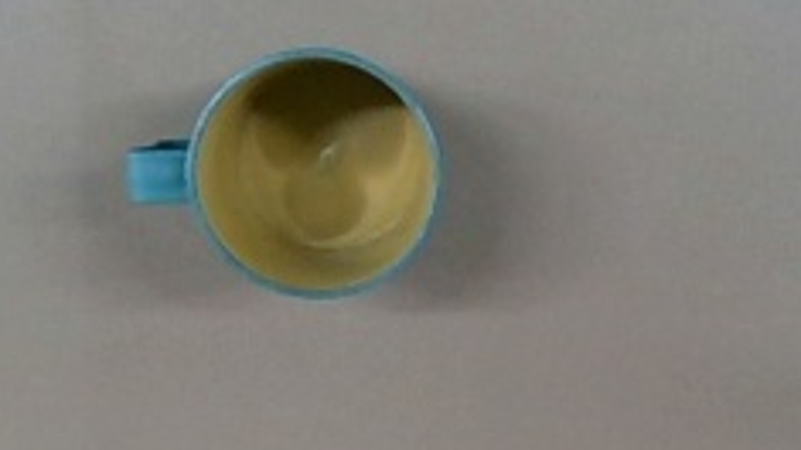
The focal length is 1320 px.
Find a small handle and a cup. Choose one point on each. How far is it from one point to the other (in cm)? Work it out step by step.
Small handle: pixel (155, 168), depth ≈ 49.4 cm
Cup: pixel (308, 168), depth ≈ 52.4 cm
Gap across the image ≈ 5.6 cm
Depth gap = 52.4 - 49.4 = 3.0 cm
Distance = sqrt(gap across the image^2 + depth gap^2) = sqrt(5.6^2 + 3.0^2) = 6.4 cm
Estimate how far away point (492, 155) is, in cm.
52.4
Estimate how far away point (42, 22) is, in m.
0.514
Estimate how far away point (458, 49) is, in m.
0.514
